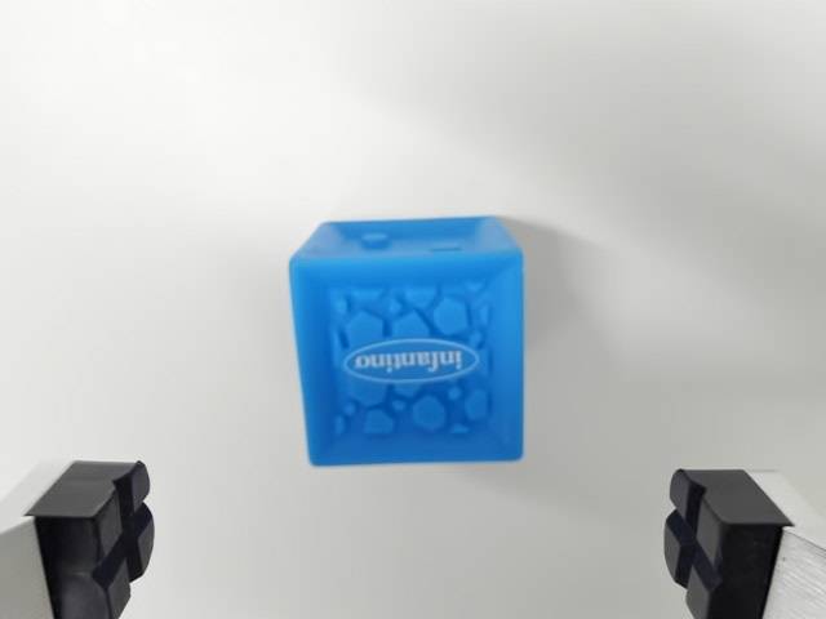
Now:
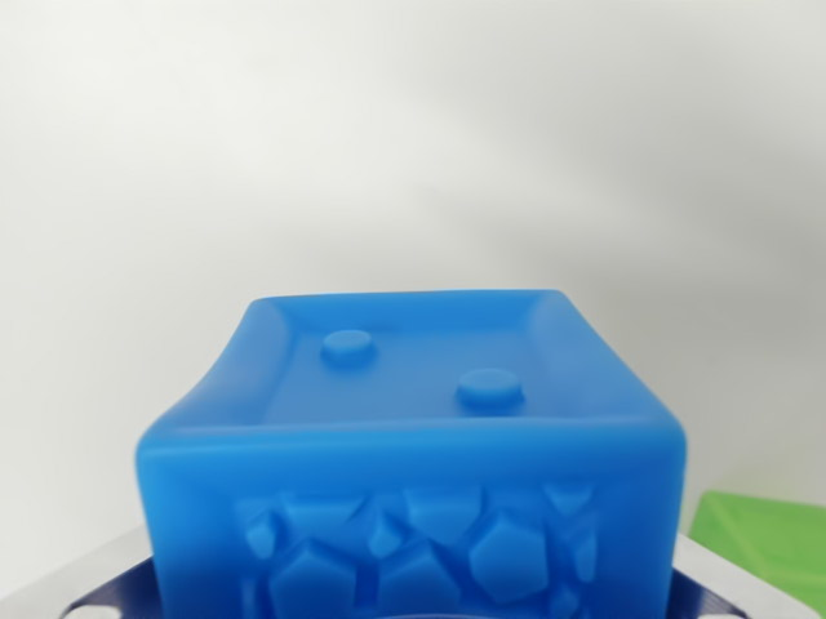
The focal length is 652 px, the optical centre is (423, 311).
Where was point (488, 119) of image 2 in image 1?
[532, 134]
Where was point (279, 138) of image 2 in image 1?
[273, 160]
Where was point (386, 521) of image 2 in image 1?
moved
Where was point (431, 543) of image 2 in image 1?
moved
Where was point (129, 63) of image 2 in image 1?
[87, 69]
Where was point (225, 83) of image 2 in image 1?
[205, 92]
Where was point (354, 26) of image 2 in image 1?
[365, 20]
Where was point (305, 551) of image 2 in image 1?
moved
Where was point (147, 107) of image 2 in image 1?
[110, 123]
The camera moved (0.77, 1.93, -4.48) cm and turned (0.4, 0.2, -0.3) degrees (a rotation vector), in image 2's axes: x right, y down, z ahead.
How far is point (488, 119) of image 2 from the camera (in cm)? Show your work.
Same point in image 1: (532, 134)
Lens distortion: small
With the camera's turn undone = (532, 134) rotated by (-0.4, -0.2, 0.3) degrees = (530, 140)
Shift in x = 530 - 488 = 42 px
Pixels from centre = 530 - 423 = 107 px
Depth = (focal length × move right - pixels from centre × move ahead) / shift = (652 × 0.77 - 107 × (-4.48)) / 42 = (502.04 - (-479.36)) / 42 = 981.4 / 42 = 23.4 cm
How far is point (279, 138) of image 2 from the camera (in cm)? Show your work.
Same point in image 1: (273, 160)
Lens distortion: small
With the camera's turn undone = (273, 160) rotated by (-0.4, -0.2, 0.3) degrees = (272, 164)
Shift in y = 164 - 138 = 26 px
Pixels from centre = 164 - 311 = -147 px
Depth = (focal length × move down - pixels from centre × move ahead) / shift = (652 × 1.93 - (-147) × (-4.48)) / 26 = (1258.36 - 658.56) / 26 = 599.8 / 26 = 23.1 cm
